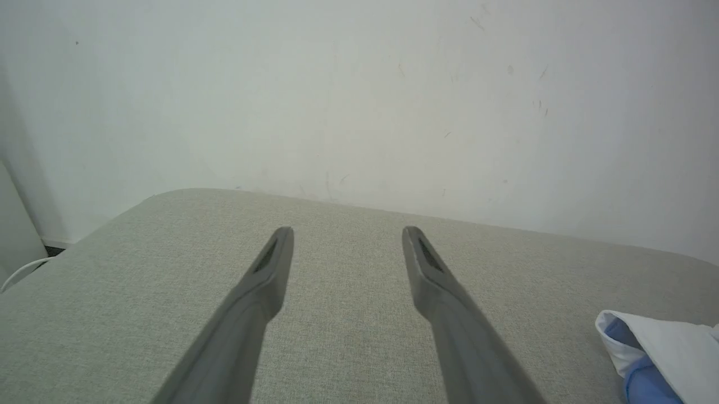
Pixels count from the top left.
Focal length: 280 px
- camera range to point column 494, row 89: 20.1 in
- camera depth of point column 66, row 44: 20.2 in
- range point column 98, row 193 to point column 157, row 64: 15.7 in
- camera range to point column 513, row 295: 11.6 in
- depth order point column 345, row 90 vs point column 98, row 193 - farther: point column 98, row 193
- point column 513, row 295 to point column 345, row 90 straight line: 16.9 in
